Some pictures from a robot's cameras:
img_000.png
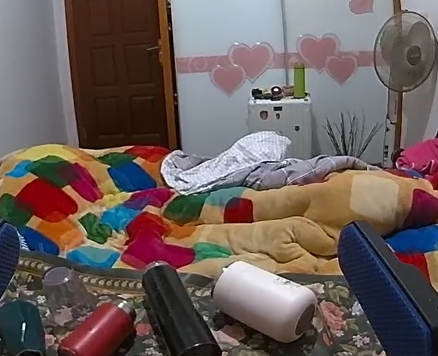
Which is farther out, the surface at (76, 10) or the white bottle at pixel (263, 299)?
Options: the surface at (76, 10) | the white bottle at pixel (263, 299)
the surface at (76, 10)
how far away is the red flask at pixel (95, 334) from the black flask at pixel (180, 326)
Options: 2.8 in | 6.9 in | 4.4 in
4.4 in
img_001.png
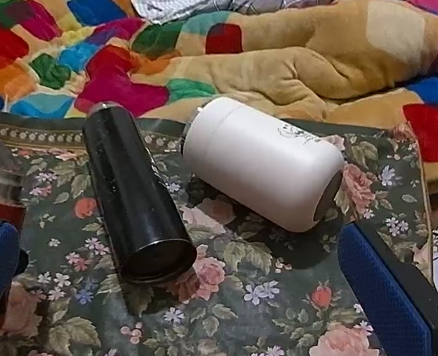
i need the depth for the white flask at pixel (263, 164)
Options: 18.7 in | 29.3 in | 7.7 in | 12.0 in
12.0 in
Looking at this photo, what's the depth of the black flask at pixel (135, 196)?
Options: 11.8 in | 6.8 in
11.8 in
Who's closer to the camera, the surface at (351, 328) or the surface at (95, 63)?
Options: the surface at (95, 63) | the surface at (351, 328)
the surface at (351, 328)
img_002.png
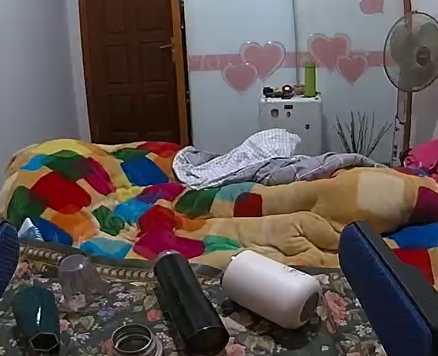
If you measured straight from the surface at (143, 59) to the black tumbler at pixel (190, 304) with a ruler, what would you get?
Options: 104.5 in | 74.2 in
104.5 in
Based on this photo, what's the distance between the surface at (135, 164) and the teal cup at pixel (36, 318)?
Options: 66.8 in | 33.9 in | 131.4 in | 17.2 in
33.9 in
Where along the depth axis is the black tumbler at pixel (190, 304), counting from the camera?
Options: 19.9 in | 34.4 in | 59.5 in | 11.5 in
19.9 in
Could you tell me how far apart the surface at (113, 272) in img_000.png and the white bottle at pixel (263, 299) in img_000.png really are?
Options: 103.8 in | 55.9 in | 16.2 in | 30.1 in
16.2 in
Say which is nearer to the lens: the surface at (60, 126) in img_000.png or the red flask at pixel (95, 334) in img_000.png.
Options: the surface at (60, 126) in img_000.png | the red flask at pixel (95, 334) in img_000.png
the red flask at pixel (95, 334) in img_000.png
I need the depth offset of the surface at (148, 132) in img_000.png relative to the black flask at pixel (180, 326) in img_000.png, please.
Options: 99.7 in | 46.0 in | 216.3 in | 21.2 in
99.7 in
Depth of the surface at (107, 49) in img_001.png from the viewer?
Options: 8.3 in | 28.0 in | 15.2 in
28.0 in
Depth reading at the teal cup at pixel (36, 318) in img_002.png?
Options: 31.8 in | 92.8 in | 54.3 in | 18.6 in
18.6 in
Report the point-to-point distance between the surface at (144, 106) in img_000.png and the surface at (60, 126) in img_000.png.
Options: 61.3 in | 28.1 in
28.1 in
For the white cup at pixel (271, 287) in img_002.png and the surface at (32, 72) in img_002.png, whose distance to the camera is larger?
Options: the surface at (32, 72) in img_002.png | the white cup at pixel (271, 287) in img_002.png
the surface at (32, 72) in img_002.png
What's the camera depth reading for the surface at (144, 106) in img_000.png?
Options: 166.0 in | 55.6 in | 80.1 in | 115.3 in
115.3 in
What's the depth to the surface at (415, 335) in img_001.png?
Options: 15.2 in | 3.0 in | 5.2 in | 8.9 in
3.0 in
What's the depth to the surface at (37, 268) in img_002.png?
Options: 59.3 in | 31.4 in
31.4 in
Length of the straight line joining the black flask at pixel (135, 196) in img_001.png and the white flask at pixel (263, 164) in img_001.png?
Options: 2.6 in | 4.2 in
4.2 in
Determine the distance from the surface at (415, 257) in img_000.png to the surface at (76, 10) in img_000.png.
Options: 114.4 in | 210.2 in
114.4 in
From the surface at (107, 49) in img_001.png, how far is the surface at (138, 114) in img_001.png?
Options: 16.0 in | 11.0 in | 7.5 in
7.5 in
